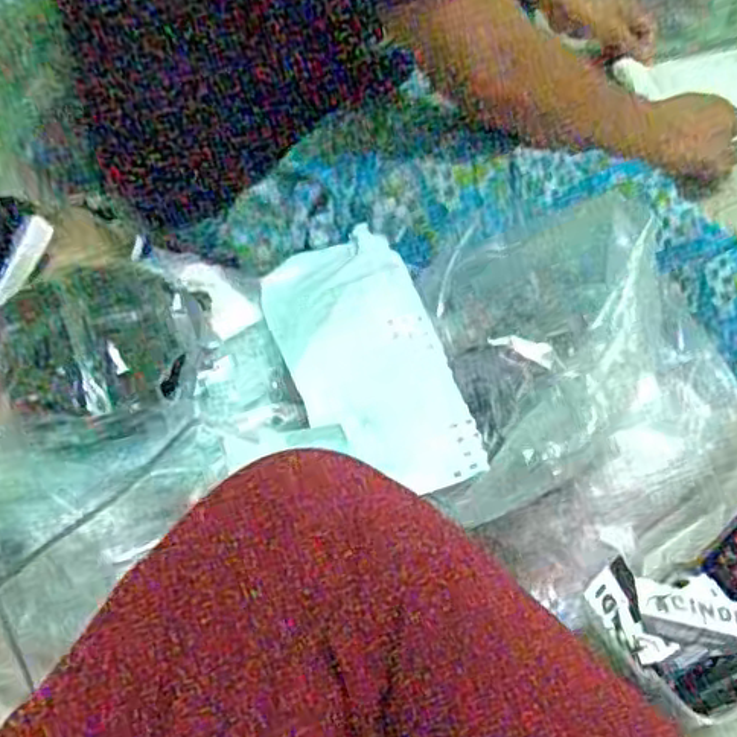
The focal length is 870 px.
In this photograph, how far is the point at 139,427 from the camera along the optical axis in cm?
53.0

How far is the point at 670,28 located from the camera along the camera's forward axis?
3.472 ft

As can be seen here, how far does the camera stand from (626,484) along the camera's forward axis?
0.573 metres

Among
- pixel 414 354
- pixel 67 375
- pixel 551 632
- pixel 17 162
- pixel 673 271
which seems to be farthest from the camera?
pixel 17 162

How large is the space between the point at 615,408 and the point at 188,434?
264mm

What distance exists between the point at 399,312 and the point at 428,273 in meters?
0.063

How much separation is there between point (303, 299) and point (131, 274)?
0.114 metres

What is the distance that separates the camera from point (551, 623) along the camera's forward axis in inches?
17.93

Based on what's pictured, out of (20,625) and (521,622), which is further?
(20,625)

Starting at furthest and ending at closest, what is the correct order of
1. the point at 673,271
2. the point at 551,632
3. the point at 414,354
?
the point at 673,271
the point at 414,354
the point at 551,632

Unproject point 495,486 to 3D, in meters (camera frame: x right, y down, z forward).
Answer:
(0.080, 0.075, 0.532)

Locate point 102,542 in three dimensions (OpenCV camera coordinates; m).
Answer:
(-0.153, 0.104, 0.516)

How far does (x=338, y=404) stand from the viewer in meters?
0.577

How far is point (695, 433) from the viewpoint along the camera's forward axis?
1.956 ft

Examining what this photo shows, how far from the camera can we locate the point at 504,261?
2.140 feet

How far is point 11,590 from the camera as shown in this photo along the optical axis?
509 mm

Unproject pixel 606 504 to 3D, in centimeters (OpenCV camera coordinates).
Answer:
(16.3, 9.3, 57.2)

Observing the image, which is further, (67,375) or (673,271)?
(673,271)

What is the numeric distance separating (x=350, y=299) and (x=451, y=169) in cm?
15.6

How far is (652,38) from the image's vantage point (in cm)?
100.9

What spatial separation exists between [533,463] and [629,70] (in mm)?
609

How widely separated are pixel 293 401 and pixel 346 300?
0.085m

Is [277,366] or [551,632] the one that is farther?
[277,366]
